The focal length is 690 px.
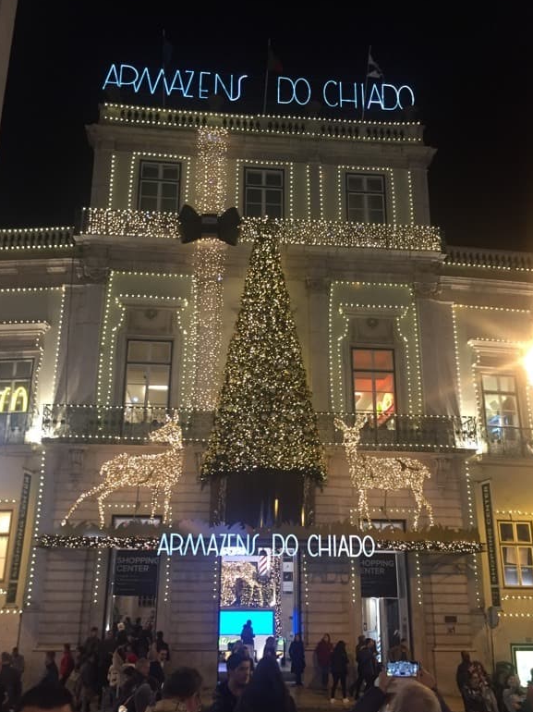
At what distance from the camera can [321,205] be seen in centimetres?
2345

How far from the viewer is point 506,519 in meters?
20.7

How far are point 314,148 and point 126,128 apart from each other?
644 centimetres

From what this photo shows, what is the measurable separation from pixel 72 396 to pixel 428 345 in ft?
36.5

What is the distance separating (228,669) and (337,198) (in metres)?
18.7

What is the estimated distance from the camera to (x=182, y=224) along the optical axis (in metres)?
21.7

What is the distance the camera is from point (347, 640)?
18.6m

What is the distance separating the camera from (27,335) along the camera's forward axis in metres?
21.3

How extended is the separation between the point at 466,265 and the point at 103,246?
39.0 feet

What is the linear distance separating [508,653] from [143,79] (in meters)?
22.1

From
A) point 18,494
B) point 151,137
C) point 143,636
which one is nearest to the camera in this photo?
point 143,636

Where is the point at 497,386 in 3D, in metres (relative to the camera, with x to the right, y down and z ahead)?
(7.48, 0.97, 22.19)

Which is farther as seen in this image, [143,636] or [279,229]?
[279,229]

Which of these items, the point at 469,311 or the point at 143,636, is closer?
the point at 143,636

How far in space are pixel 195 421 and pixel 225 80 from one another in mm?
12963

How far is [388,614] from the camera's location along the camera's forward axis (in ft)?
66.6

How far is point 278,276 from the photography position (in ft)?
63.3

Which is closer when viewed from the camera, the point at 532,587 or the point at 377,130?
the point at 532,587

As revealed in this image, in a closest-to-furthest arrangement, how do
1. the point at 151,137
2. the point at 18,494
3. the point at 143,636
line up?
the point at 143,636 → the point at 18,494 → the point at 151,137

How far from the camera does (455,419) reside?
20.9m

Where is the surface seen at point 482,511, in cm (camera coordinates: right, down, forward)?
(644, 464, 2031)

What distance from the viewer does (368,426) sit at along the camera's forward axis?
67.6ft

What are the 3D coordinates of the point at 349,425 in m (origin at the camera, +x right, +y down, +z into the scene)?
(2.50, 2.10, 20.60)
